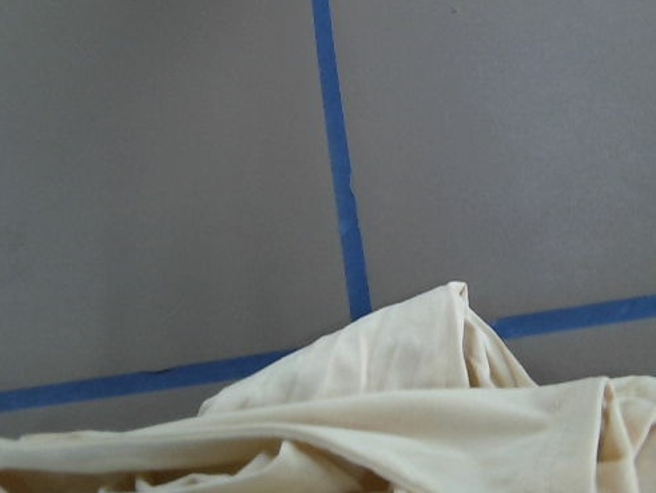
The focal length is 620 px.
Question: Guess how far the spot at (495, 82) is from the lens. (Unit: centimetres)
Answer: 32.0

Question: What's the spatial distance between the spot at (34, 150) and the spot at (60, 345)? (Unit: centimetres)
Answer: 12.6

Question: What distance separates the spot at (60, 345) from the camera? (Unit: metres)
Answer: 0.303

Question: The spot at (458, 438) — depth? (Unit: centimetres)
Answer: 22.2

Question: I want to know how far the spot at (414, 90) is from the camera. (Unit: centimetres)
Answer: 32.8

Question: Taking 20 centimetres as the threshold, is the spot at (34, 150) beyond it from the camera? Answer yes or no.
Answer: yes

